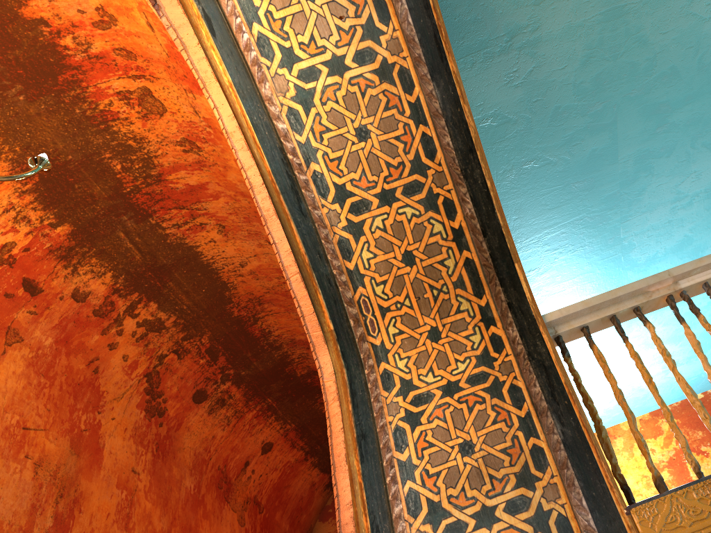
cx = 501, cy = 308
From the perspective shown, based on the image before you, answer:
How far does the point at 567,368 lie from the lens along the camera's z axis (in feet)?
20.0

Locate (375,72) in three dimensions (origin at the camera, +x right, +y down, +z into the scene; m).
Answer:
(-0.64, -1.20, 3.00)

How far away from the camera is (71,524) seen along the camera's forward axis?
3.78 metres

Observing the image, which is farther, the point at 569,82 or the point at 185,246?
the point at 185,246

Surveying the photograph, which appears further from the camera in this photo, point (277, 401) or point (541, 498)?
point (277, 401)

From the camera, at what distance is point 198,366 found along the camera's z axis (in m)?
5.30

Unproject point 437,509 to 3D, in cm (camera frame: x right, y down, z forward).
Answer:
(-25, 88, 260)

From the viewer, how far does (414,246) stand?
127 inches

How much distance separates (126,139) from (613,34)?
10.7 feet

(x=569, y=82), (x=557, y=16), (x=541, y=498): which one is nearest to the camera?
(x=541, y=498)

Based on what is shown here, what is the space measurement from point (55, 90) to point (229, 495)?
12.6 feet

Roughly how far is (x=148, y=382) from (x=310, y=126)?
3.06 m

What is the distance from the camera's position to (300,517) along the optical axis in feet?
23.3

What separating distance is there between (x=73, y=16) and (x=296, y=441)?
4599 millimetres

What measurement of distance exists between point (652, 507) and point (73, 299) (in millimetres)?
4185

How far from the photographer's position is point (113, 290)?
14.7ft

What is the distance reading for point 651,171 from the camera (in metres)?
4.49

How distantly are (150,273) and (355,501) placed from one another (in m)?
3.08

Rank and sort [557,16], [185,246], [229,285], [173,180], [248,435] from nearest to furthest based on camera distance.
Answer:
[557,16], [173,180], [185,246], [229,285], [248,435]

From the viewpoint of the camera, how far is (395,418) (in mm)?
2943

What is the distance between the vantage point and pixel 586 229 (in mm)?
4727

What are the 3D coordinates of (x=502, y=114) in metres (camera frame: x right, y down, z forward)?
(0.01, -1.24, 3.77)
